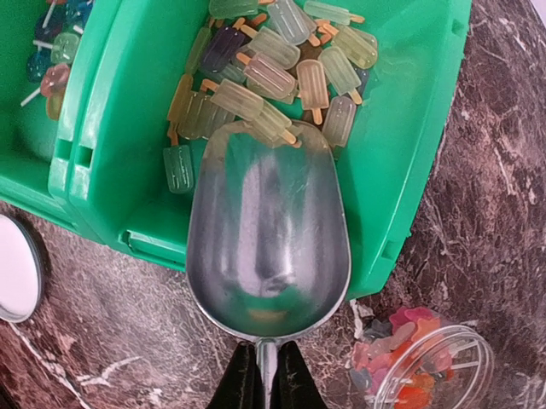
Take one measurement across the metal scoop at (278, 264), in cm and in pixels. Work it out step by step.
Real size ≈ 5.6 cm
Edge pixels: (187, 264), (350, 264)
Size in pixels = 350 - 187 = 163 px
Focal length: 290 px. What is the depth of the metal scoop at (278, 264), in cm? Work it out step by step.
Distance from the camera = focal length · real size / size in pixels = 290 · 5.6 / 163 = 10.0 cm
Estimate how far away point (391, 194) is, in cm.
10.2
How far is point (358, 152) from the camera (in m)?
0.14
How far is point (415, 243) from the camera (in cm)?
18.4
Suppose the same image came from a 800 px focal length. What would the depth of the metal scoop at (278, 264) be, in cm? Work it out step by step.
Distance from the camera = focal length · real size / size in pixels = 800 · 5.6 / 163 = 27.5 cm
